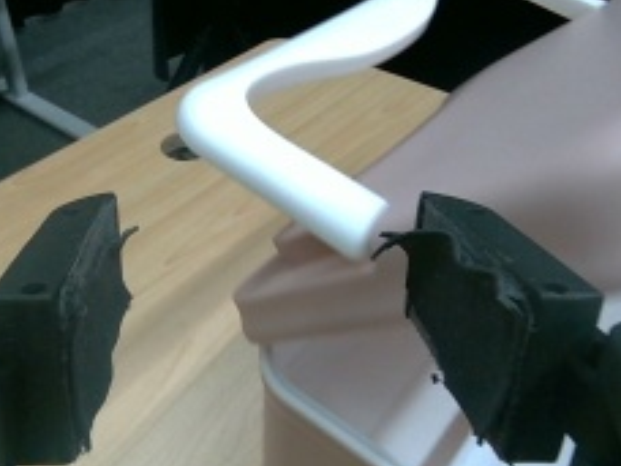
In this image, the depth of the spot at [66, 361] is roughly 7 centimetres.
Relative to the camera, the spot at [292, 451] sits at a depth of 23 centimetres.
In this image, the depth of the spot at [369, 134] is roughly 58 centimetres.
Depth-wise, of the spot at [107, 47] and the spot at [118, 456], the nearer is the spot at [118, 456].
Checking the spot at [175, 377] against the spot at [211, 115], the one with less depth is the spot at [211, 115].
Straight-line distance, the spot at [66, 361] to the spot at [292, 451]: 17 centimetres.
